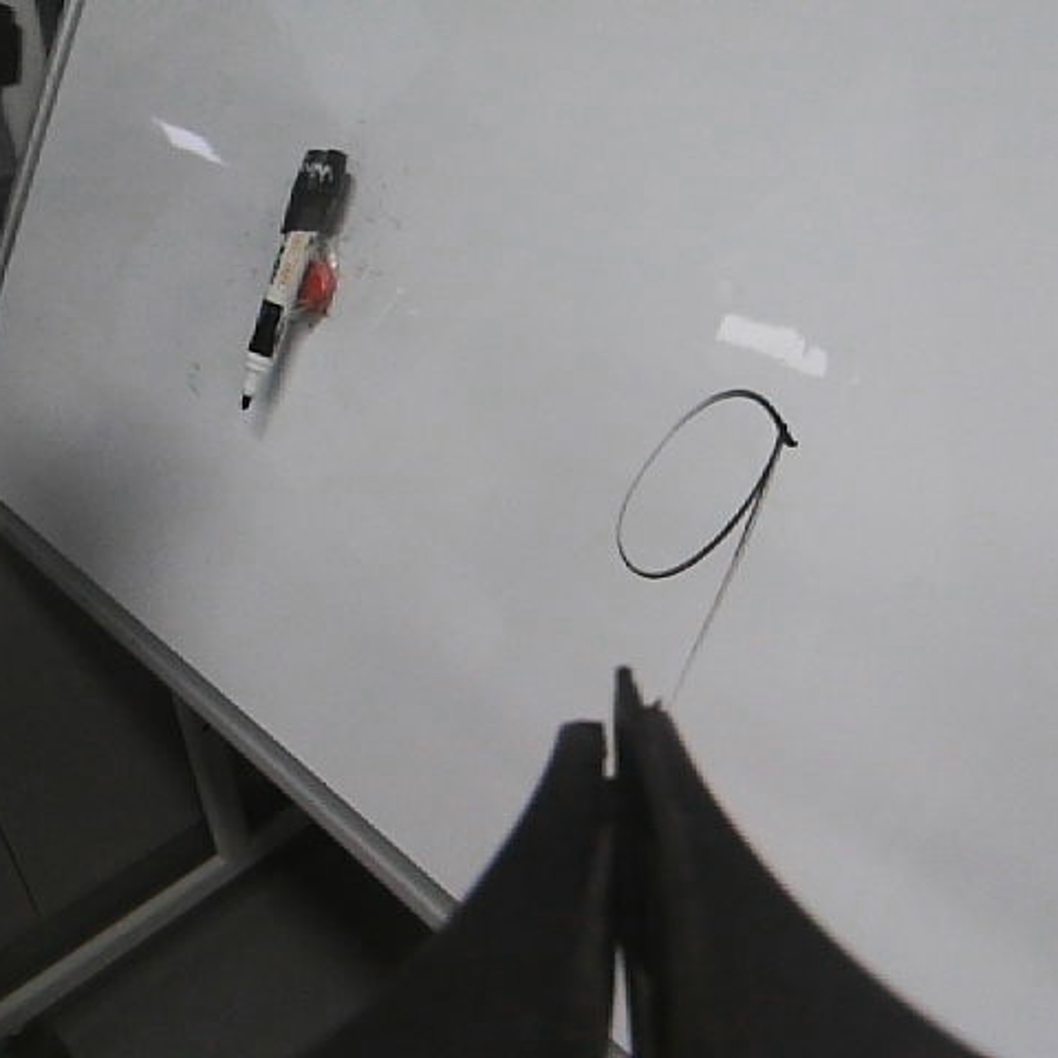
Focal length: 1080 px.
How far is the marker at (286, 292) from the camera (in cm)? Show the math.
Physical size ~ 12.9 cm
Edge pixels: (257, 392), (329, 151)
Apparent size = sqrt((329 - 257)**2 + (392 - 151)**2) = 252 px
Distance from the camera = focal length * physical size / apparent size = 1080 * 12.9 / 252 = 55.3 cm
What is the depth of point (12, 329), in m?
0.765
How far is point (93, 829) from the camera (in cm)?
115.7
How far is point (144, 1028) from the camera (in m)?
1.190
